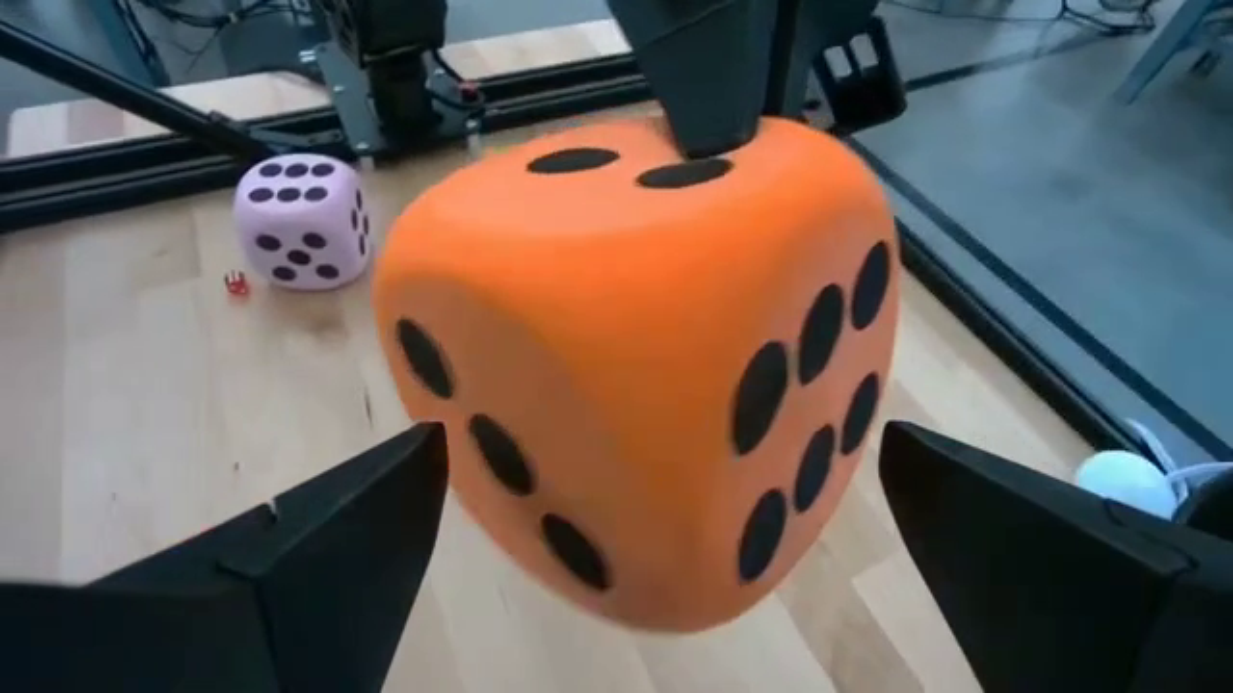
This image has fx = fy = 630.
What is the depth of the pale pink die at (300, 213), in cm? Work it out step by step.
Actual size ≈ 10.6 cm
Opposite edges: (289, 154), (316, 290)
Apparent size = √((316 − 289)² + (290 − 154)²) = 139 px
Depth = focal length × actual size / apparent size = 630 × 10.6 / 139 = 48.0 cm
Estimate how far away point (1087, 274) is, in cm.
204.3
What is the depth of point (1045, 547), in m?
0.072
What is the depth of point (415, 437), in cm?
9.7
